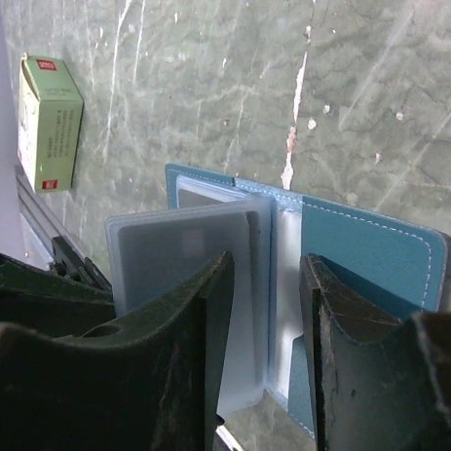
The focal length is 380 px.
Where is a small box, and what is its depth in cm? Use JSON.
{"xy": [51, 99], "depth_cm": 29.4}
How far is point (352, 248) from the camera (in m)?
0.134
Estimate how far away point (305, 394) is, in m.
0.167
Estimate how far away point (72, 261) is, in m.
0.396
